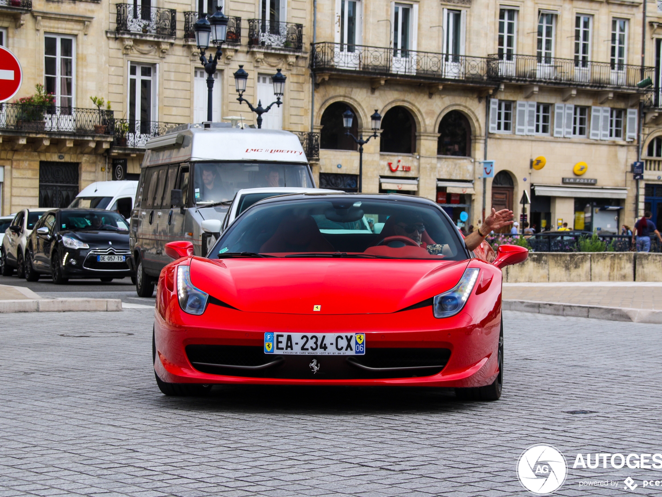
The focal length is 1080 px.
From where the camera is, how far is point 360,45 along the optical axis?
44624 millimetres

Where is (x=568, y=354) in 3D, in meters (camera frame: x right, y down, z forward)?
(2.20, 0.98, 10.01)

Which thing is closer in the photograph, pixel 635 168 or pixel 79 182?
pixel 79 182

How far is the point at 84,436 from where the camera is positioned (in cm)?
532

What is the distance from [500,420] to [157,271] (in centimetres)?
1166

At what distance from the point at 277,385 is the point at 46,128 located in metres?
33.3

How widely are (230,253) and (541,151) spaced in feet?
141

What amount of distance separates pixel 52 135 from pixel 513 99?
2084 cm

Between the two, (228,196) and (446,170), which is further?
(446,170)

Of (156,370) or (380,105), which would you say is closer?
(156,370)

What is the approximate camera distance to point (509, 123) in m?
48.3

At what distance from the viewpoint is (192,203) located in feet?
51.9

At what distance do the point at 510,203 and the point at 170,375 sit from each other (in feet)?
139

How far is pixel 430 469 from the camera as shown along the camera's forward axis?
456 centimetres

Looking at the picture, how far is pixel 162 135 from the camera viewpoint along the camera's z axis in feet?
56.9

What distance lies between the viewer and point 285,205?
289 inches

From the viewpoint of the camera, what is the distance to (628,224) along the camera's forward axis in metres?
49.6

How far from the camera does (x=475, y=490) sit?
13.7 feet

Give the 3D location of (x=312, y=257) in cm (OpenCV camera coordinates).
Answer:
(-11, 5, 667)

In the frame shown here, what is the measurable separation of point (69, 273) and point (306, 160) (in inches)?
256

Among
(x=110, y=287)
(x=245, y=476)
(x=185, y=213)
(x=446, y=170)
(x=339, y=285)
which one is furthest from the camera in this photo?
(x=446, y=170)

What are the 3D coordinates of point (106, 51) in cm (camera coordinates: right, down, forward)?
(-823, -720, 3957)

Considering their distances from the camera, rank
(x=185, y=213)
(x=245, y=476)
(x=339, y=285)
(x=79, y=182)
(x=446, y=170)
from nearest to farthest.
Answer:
(x=245, y=476) → (x=339, y=285) → (x=185, y=213) → (x=79, y=182) → (x=446, y=170)
